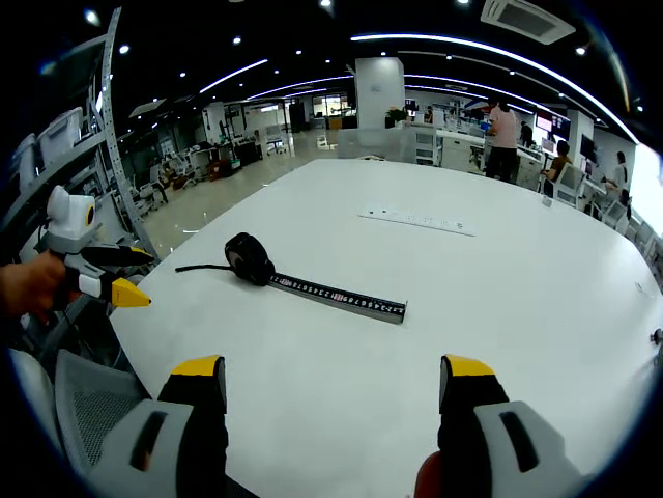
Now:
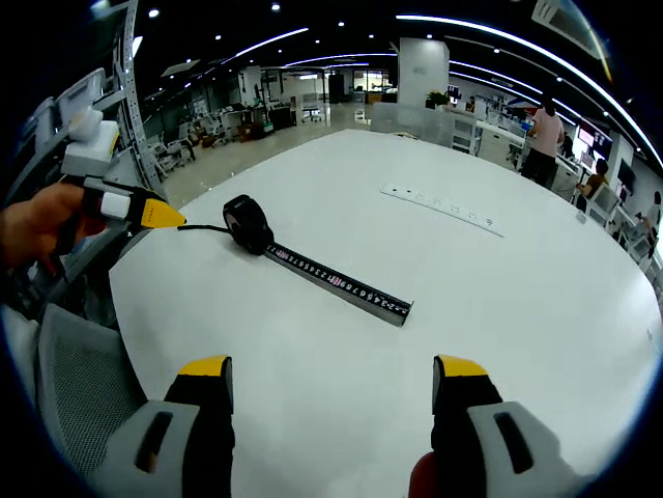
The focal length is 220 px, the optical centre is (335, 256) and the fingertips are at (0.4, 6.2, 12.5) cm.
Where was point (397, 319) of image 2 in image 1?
[396, 318]
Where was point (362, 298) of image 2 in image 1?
[363, 307]
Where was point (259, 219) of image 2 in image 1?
[261, 253]
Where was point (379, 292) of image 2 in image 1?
[377, 299]
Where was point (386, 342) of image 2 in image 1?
[387, 342]
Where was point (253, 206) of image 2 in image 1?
[254, 243]
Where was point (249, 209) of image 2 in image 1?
[250, 245]
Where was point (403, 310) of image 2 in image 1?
[400, 310]
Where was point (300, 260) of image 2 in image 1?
[304, 285]
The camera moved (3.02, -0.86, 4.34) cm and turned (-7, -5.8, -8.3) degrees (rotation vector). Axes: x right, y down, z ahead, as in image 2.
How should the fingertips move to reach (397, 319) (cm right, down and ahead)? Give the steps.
Match in image 1: (396, 318)
Lens distortion: too large to triangulate
Depth by eye ≈ 24.0 cm
Right of the camera ≈ 7.2 cm
Down from the camera ≈ 7.2 cm
From the fingertips = (right, down, depth) − fingertips = (7.2, 7.2, 24.0) − (0.4, 6.2, 12.5) = (6.8, 1.0, 11.5) cm
Is that point where the fingertips would close? no
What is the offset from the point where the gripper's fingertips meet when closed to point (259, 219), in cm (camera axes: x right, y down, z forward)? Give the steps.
Match in image 1: (261, 253)
Lens distortion: small
With the camera's turn undone = (261, 253) rotated by (7, 5.8, 8.3) degrees = (287, 218)
Disparity in x = 287 − 259 = 28 px
Pixels from centre = 287 − 335 = -48 px
Depth = (focal length × move right − pixels from centre × move ahead) / disparity = (220 × 3.02 − (-48) × 4.34) / 28 = (664.4 − (-208.32)) / 28 = 872.72 / 28 = 31.2 cm
Right of the camera ≈ -11.4 cm
Down from the camera ≈ -5.6 cm
From the fingertips = (right, down, depth) − fingertips = (-11.4, -5.6, 31.2) − (0.4, 6.2, 12.5) = (-11.8, -11.8, 18.7) cm
Is that point where the fingertips would close? no
